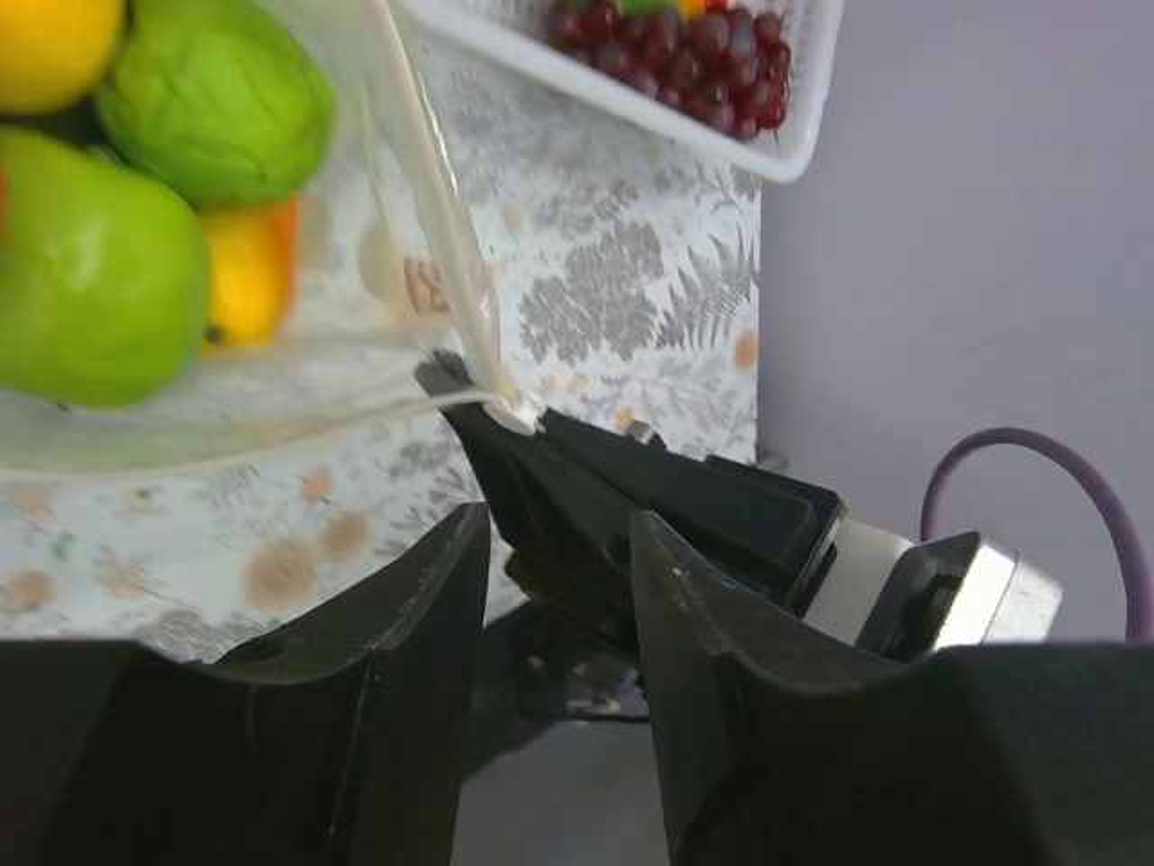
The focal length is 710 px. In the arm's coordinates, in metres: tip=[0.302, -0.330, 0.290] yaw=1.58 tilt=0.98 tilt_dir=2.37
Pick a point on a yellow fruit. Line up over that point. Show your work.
Yellow fruit: at (62, 44)
Spot straight below the gripper: (151, 381)
Gap right in the picture ≈ -0.052 m
Gap up in the picture ≈ 0.103 m
Picture right, in the arm's axes = (cos(yaw), sin(yaw)) = (cos(1.58), sin(1.58)) = (-0.009, 1.000)
Picture up, in the arm's axes = (-sin(yaw), cos(yaw)) = (-1.000, -0.009)
Move = gap right · picture right + gap up · picture up = -0.052 · (-0.009, 1.000) + 0.103 · (-1.000, -0.009) = (-0.103, -0.053) m
Target = tip + move = (0.302, -0.330) + (-0.103, -0.053) = (0.199, -0.383) m
Length of the move = √((-0.103)² + (-0.053)²) = 0.116 m
Lined up before the move (within 0.02 m)? 0.116 ≥ 0.02, so no
